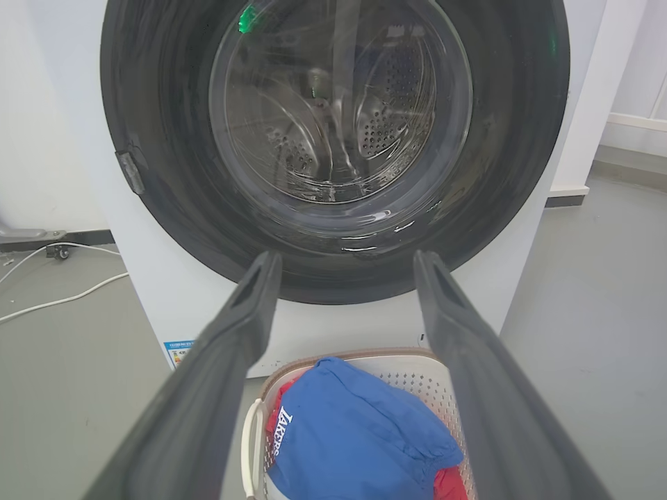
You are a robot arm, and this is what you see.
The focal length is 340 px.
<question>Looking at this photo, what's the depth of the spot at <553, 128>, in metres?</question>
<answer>0.372</answer>
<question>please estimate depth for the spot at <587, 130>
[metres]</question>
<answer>1.078</answer>
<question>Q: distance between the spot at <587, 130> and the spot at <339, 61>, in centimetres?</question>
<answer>110.8</answer>
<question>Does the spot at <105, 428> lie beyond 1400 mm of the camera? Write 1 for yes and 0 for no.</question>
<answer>0</answer>
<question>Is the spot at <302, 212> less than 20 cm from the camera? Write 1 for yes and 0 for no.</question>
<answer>0</answer>
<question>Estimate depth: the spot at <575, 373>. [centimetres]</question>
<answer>65.5</answer>
